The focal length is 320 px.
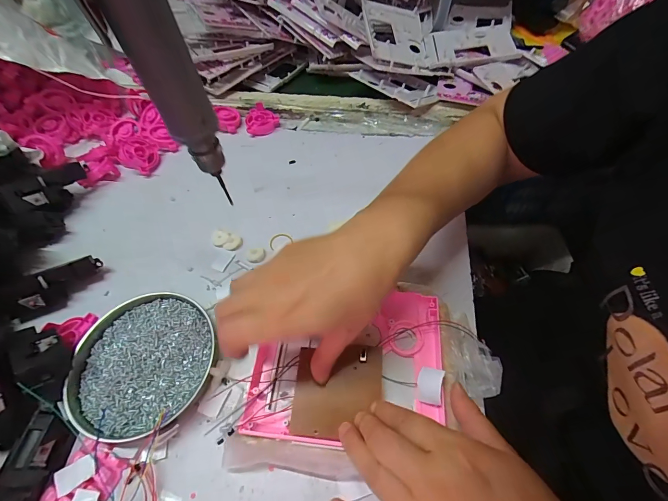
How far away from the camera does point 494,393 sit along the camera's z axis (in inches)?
10.90

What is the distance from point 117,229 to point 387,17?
56.5cm

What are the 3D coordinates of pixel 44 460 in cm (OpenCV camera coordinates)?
(-23.7, 17.2, 26.5)

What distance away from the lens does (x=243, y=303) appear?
227mm

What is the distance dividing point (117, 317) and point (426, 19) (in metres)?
0.716

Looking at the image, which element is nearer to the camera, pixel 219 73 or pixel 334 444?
pixel 334 444

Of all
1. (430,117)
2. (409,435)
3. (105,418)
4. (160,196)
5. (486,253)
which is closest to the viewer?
(409,435)

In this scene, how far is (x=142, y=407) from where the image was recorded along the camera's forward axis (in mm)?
297

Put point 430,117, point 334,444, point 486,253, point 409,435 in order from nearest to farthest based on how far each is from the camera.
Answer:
point 409,435, point 334,444, point 430,117, point 486,253

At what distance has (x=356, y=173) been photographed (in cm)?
48.8

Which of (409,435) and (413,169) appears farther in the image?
(413,169)

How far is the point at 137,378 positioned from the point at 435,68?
1.984 feet

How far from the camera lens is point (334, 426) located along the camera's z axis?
0.257m

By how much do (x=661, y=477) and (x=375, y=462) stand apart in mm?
170

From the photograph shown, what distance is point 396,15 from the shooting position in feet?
1.918

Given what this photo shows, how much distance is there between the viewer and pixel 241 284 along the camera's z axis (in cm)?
24.0

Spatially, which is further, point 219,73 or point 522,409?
point 219,73

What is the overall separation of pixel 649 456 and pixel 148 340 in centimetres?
40.2

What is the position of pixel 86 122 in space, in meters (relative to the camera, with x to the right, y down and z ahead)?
(-0.393, -0.203, 0.513)

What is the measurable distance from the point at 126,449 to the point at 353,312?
24.4cm

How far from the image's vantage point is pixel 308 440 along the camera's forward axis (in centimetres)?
25.4

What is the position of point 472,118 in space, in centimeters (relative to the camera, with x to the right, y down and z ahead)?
(13.6, -12.9, 31.8)

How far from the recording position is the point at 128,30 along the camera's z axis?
0.544 ft
